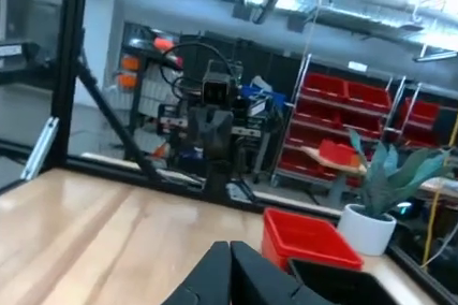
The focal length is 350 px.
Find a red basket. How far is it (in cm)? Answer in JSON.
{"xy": [368, 97], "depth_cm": 374.4}
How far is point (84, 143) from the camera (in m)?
3.594
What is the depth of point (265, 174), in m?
3.996
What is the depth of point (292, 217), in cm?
57.1
